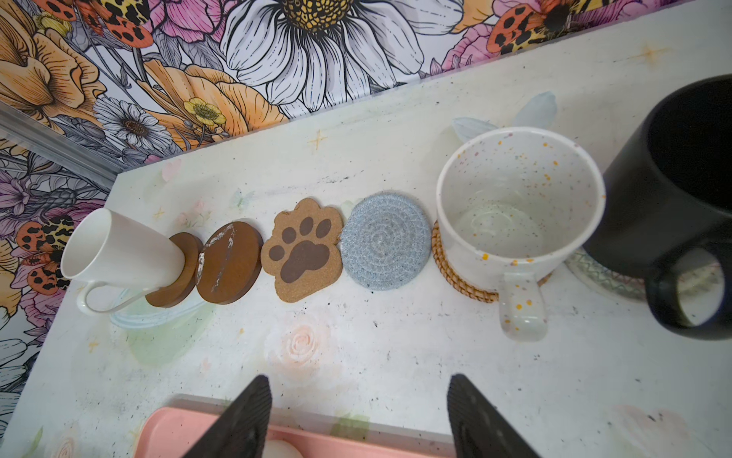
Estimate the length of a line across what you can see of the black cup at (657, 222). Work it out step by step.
Actual span ≈ 12.5 cm
Opposite edges: (657, 104), (657, 320)
Span in the image = 320 - 104 = 216 px
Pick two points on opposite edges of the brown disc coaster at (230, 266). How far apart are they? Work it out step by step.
Actual span ≈ 10.8 cm
Opposite edges: (222, 304), (237, 221)
Span in the image = √((237 - 222)² + (304 - 221)²) = 84 px
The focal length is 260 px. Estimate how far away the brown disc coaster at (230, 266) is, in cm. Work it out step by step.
Depth = focal length × actual span / span in the image = 260 × 10.8 / 84 = 33.4 cm
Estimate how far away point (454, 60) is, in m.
0.353
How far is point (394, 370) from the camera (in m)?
0.240
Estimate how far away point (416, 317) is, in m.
0.248
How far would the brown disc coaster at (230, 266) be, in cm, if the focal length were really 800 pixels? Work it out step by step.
Depth = focal length × actual span / span in the image = 800 × 10.8 / 84 = 102.9 cm
